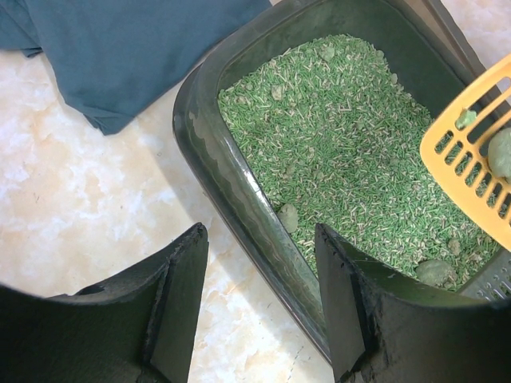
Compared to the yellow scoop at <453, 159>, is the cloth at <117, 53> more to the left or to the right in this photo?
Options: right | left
left
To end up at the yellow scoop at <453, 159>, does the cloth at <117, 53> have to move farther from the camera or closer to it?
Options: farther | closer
closer
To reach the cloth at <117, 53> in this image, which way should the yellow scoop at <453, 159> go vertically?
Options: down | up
up
